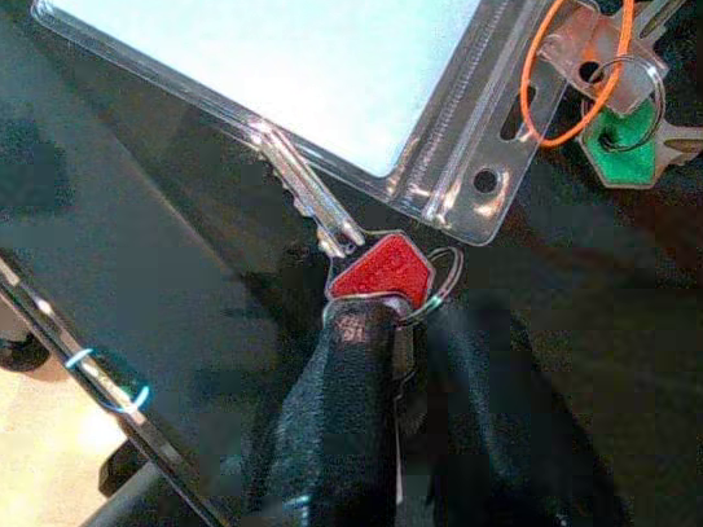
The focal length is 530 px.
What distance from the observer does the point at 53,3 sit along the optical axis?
0.11m

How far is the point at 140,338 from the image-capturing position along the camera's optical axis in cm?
11.8

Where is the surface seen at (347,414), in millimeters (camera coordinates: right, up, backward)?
(0, -18, -63)

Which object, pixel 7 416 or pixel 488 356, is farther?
pixel 7 416

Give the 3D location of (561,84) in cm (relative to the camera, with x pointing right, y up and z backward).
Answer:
(4.7, 4.0, -11.7)

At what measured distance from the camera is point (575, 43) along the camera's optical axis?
11.5 centimetres

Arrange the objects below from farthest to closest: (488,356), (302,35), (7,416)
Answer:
(7,416) > (302,35) > (488,356)

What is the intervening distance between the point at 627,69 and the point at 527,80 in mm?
21

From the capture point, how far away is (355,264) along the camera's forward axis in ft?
0.35

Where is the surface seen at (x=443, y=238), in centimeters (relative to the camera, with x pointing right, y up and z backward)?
(2.1, 0.6, -11.8)

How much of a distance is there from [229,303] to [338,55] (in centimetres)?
5.9

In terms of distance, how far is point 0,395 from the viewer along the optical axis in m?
0.77

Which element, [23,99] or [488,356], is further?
[23,99]

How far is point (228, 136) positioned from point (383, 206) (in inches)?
1.51

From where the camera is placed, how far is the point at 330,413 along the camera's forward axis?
64 mm

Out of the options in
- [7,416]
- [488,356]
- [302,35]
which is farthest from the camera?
[7,416]

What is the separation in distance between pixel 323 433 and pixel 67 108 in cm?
10.0

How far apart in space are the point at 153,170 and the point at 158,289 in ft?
0.09

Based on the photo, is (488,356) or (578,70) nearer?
(488,356)

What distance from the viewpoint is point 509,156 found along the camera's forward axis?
0.12 meters

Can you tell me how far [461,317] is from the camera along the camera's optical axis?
82 millimetres

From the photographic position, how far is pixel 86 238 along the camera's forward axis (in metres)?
0.12

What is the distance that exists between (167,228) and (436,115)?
0.07 m
